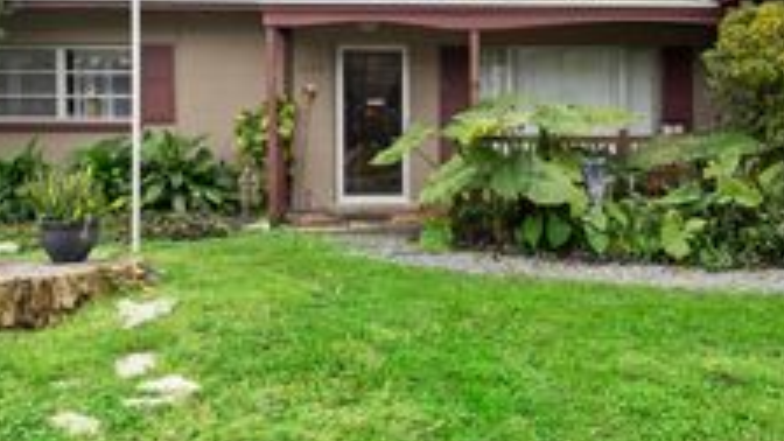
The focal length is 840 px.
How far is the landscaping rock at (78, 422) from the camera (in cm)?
322.3
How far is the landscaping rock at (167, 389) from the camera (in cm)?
356.4
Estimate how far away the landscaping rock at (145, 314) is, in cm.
477.7
